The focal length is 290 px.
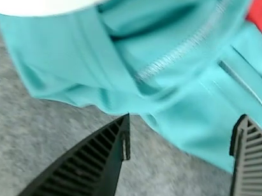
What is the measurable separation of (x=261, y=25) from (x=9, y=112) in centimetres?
16.8

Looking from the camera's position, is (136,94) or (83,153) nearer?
(83,153)

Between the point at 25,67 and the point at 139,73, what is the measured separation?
6.7 cm

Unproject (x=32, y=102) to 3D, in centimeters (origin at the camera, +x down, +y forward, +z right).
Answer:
(0.3, 18.6, -6.2)

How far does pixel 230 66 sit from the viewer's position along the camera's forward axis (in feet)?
0.57

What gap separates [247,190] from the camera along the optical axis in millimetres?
85

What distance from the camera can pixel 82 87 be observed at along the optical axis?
16.2 cm

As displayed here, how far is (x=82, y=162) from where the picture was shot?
101mm

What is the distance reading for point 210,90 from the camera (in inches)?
6.78

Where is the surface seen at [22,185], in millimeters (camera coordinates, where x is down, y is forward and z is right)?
(56, 193, -69)

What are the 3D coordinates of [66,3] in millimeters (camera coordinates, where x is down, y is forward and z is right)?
(-46, 141, -32)

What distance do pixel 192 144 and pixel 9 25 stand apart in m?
0.13

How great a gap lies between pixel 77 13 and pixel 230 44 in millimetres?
88

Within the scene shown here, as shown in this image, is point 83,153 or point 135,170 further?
point 135,170

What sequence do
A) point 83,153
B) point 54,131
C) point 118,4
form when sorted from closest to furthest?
1. point 83,153
2. point 118,4
3. point 54,131

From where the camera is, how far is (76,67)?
0.481 ft

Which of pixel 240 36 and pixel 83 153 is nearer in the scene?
pixel 83 153

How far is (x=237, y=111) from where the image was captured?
17.5 centimetres

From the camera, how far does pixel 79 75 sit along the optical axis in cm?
14.8

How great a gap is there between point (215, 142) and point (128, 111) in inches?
2.22

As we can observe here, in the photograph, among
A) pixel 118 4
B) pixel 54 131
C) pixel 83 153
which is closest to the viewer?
pixel 83 153

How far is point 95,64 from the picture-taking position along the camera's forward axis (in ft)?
0.46

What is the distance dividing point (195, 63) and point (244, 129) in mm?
54
